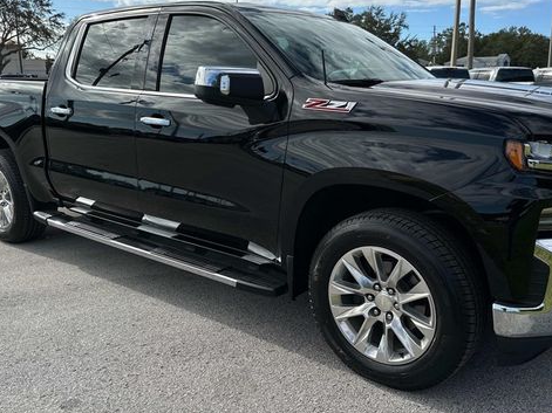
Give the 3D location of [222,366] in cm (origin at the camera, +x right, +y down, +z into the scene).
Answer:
(-28, 84, 307)

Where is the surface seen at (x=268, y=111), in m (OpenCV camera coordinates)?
(-0.04, -0.51, 3.05)

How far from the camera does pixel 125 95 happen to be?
384cm

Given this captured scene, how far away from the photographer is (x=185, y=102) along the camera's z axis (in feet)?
11.3

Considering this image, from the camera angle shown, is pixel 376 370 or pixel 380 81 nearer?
pixel 376 370

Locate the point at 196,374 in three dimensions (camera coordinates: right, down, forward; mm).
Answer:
(-406, 860, 2983)

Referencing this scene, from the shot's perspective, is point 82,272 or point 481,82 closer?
point 481,82

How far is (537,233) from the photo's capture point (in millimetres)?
2333

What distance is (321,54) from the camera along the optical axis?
3296 mm

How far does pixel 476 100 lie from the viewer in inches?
102

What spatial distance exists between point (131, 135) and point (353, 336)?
6.39 feet

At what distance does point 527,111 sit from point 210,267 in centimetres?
192

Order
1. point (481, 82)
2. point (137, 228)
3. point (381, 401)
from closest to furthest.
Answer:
point (381, 401) < point (481, 82) < point (137, 228)

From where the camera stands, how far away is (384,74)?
3534mm

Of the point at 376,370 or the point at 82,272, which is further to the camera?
the point at 82,272

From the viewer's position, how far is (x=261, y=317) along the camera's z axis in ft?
12.1

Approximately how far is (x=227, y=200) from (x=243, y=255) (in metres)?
0.34

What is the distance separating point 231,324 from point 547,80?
65.6 feet

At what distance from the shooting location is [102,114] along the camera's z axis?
3971 mm

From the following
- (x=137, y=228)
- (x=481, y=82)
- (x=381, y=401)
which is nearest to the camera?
(x=381, y=401)

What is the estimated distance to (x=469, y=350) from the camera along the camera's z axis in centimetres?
255

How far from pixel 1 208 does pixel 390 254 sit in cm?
399

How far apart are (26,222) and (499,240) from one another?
162 inches
